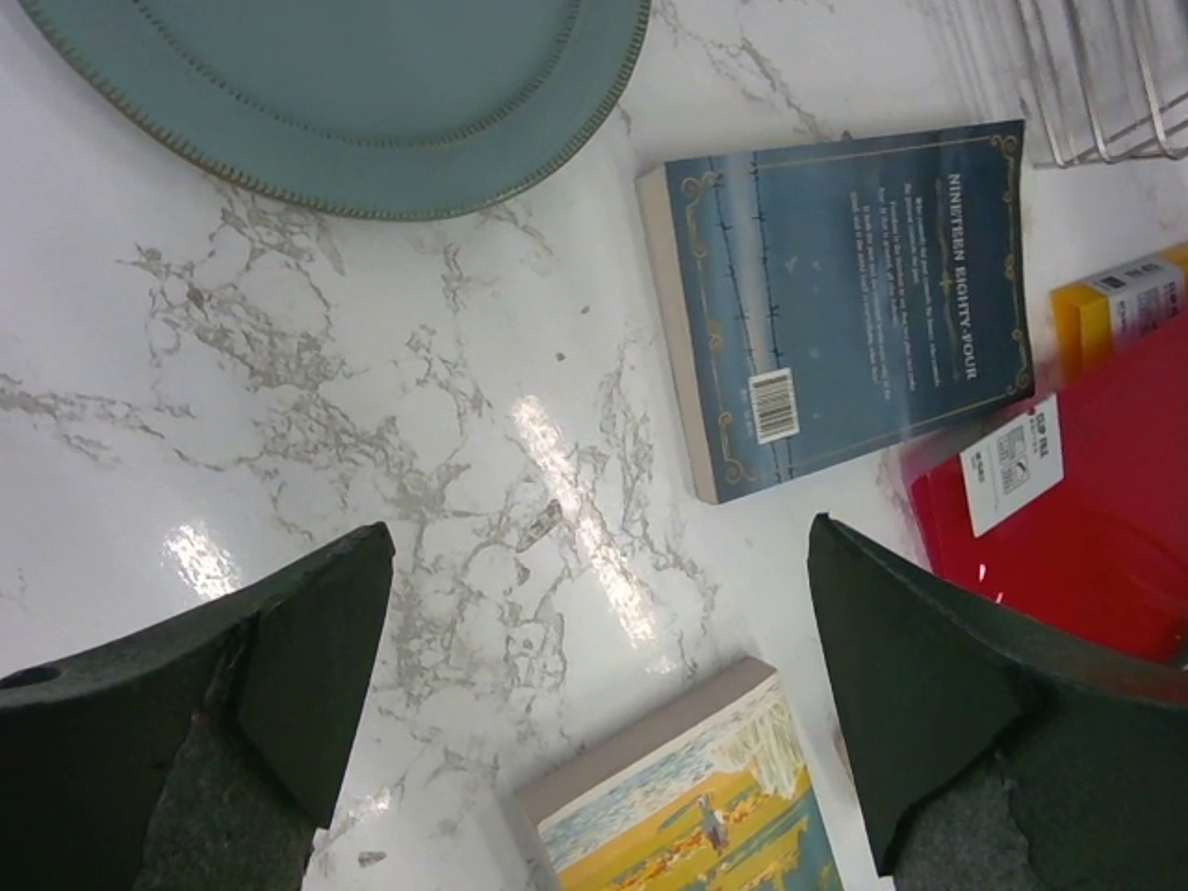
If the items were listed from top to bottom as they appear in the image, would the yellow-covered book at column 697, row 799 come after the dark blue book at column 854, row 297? yes
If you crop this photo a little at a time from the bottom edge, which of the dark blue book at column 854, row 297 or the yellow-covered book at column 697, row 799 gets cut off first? the yellow-covered book
